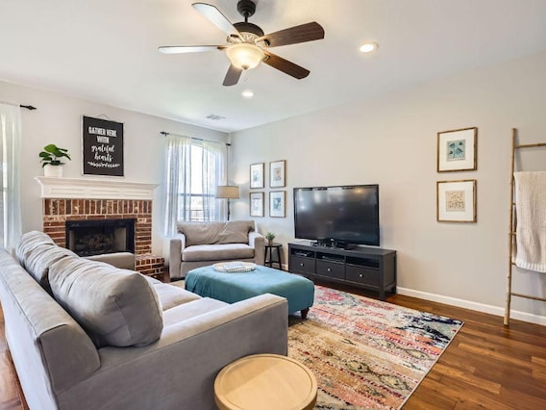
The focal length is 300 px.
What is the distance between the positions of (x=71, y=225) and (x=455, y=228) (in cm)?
481

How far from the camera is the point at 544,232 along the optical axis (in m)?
2.69

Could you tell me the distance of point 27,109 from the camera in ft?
12.4

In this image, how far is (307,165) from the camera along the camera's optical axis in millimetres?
4791

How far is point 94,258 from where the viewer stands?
2.77 meters

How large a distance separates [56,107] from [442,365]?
5110 mm

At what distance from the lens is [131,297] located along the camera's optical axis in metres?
1.06

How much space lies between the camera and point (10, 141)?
3.64 meters

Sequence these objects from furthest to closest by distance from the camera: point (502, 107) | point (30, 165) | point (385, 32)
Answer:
point (30, 165) → point (502, 107) → point (385, 32)

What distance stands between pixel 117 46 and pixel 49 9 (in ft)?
1.91

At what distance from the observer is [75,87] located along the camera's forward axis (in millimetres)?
3787

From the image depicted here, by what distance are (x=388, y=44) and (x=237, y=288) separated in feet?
8.42

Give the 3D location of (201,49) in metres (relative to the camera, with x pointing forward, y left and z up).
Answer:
(2.25, 0.53, 1.16)

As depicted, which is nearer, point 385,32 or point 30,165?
point 385,32

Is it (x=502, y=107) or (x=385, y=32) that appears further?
(x=502, y=107)

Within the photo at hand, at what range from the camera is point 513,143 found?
2945mm

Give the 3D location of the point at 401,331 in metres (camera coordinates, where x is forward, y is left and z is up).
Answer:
(2.67, -1.13, -1.11)

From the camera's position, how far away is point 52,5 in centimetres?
221

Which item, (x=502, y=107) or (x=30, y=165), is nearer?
(x=502, y=107)

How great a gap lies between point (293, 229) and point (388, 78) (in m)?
2.58

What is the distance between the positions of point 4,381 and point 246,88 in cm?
346

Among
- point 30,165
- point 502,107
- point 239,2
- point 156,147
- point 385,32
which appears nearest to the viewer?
point 239,2

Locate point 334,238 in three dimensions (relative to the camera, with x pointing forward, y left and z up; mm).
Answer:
(4093, -825, -449)
